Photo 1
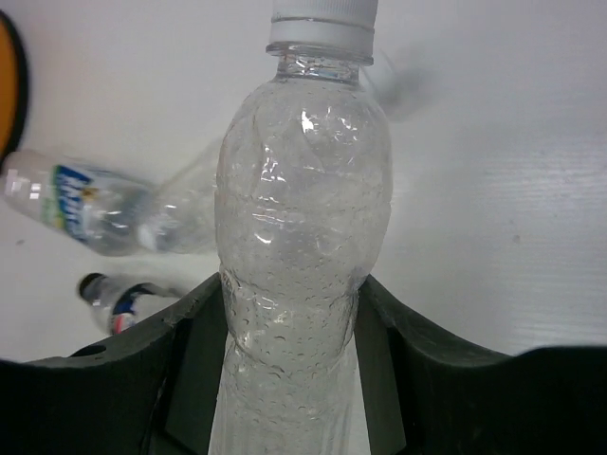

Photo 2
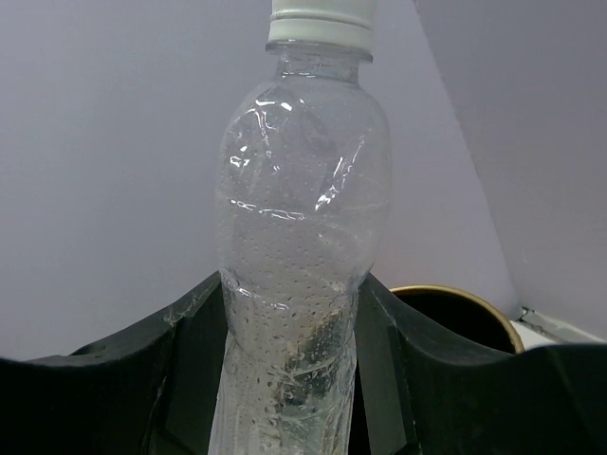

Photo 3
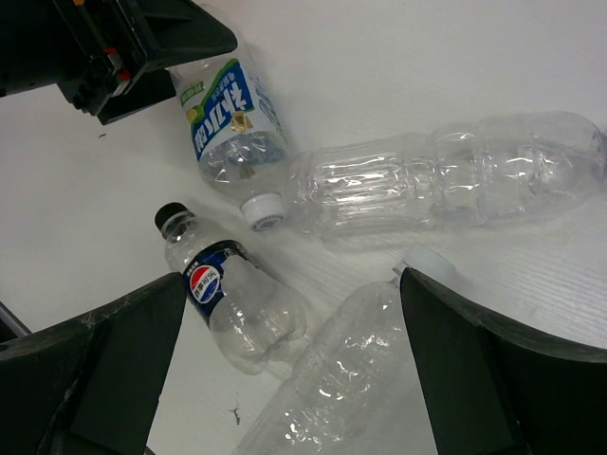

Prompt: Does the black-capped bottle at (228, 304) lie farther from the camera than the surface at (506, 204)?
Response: yep

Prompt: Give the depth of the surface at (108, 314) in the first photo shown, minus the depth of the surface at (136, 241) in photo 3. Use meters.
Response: -0.076 meters

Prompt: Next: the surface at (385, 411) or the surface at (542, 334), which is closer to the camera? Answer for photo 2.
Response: the surface at (385, 411)

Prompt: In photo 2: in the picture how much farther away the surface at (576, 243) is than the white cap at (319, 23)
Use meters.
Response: 0.378 meters

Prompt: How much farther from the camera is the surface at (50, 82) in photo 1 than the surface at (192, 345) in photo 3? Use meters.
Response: 0.063 meters

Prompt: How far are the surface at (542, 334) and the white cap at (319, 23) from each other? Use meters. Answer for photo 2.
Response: 0.654 meters

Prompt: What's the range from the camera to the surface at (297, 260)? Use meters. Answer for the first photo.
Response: 0.115 meters

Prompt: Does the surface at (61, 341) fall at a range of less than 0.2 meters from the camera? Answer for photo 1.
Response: nope

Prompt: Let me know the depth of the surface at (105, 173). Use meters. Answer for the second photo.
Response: 0.401 meters

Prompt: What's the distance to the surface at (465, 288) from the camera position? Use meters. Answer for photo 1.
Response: 0.232 meters

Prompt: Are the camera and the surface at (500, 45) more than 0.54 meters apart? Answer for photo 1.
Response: nope

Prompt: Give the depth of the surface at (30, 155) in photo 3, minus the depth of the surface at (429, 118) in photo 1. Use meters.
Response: 0.227 meters

